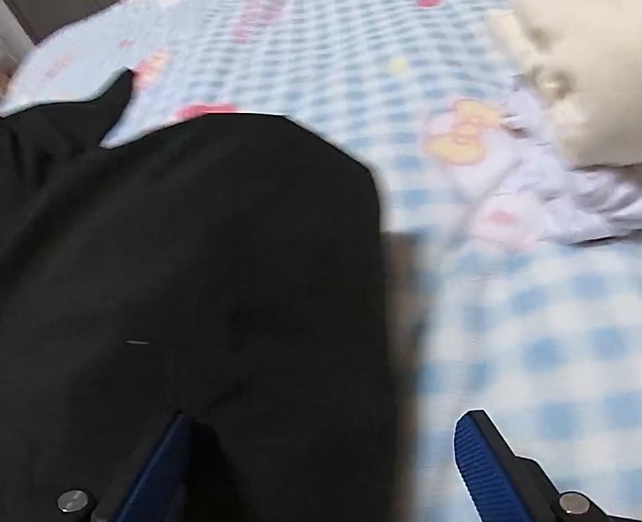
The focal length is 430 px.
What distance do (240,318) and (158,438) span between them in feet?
0.163

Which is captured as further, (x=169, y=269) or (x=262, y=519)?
(x=169, y=269)

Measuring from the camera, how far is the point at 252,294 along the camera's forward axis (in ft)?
0.471

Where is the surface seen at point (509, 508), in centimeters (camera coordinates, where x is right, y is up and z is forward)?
(4.1, -5.2, 7.5)

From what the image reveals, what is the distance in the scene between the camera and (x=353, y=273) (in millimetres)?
157

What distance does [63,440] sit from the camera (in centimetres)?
12.2

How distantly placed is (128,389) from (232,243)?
0.204 ft

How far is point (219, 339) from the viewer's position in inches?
5.32

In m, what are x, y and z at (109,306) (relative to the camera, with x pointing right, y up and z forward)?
(-0.078, -0.015, 0.145)

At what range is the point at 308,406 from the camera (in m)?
0.127

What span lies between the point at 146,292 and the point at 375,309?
82 millimetres

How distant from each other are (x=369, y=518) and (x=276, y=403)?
0.149 feet

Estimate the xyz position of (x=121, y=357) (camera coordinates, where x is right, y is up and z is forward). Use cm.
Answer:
(-6.8, -3.2, 13.4)

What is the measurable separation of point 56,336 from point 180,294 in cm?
5.7

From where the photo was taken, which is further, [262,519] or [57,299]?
[57,299]

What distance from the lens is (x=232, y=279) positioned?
0.145 m

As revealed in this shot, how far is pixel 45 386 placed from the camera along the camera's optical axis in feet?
0.433

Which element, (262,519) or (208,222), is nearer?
(262,519)

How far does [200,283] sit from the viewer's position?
0.473ft

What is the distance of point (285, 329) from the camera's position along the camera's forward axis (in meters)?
0.140

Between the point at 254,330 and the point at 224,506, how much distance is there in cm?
5.7
